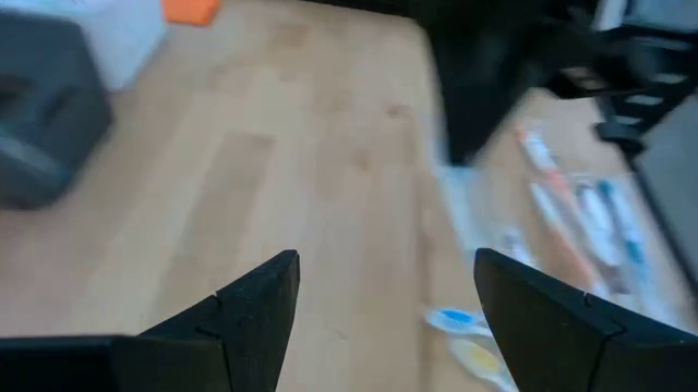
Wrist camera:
Q1. Guess how far the spot at pixel [12, 280] is from the lens. In centimetres, please.
A1. around 23.7 cm

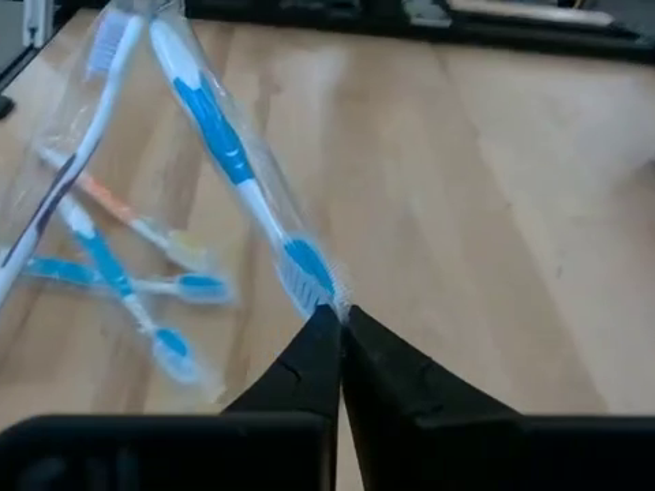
Q2. Guess how far the spot at pixel [642, 130] is from the lens. In centimetres, please.
A2. around 46.4 cm

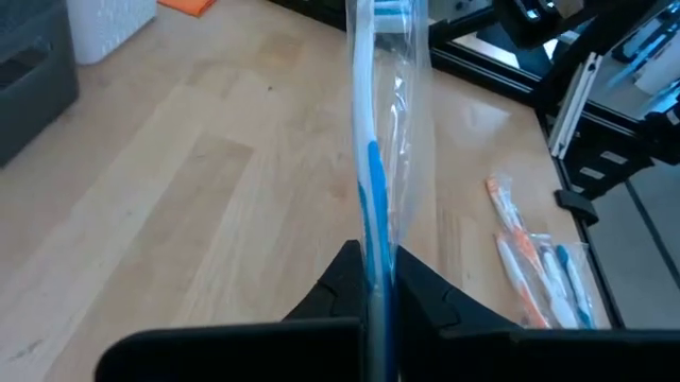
Q3. Guess how far the spot at pixel [440, 81] is from the lens. In centimetres, please.
A3. around 51.1 cm

